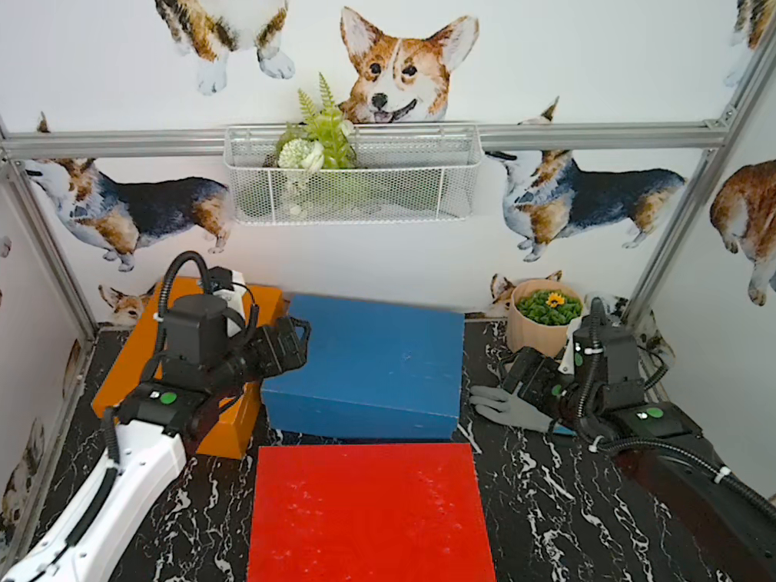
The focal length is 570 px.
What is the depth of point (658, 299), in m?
1.205
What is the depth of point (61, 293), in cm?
114.8
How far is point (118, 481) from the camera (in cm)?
49.7
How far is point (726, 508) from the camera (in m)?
0.502
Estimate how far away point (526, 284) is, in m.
1.159
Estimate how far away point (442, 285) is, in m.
1.225
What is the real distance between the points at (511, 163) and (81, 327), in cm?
93.3
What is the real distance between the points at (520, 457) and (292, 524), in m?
0.449
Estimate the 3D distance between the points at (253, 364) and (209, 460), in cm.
39.5
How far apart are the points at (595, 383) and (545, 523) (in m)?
0.401
